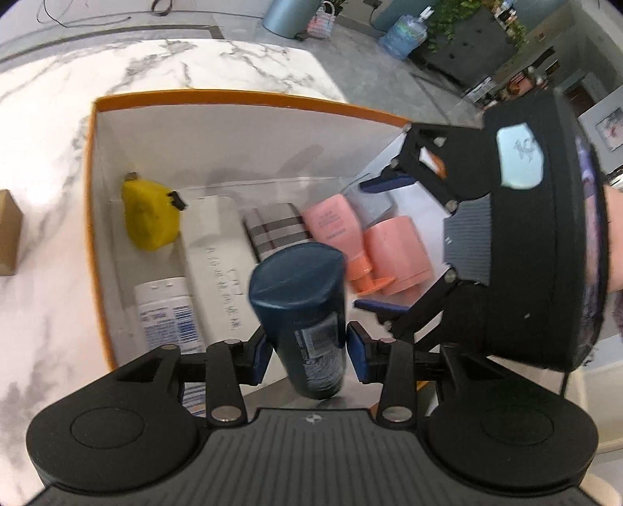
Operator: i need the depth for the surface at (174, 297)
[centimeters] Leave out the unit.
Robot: 18.0
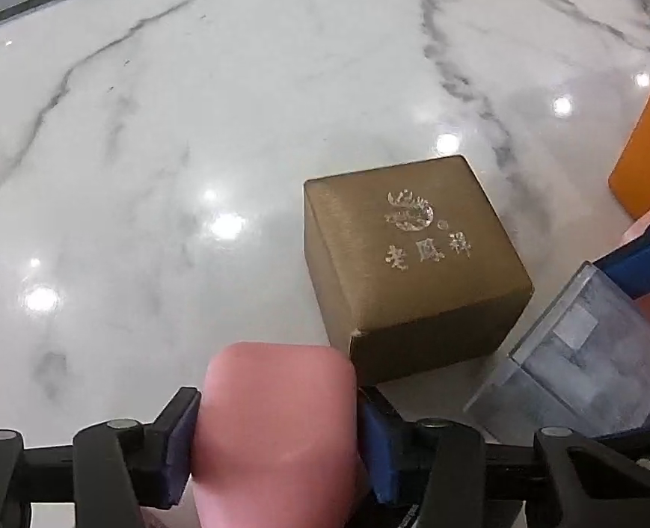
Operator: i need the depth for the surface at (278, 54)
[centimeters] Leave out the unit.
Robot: 28.4
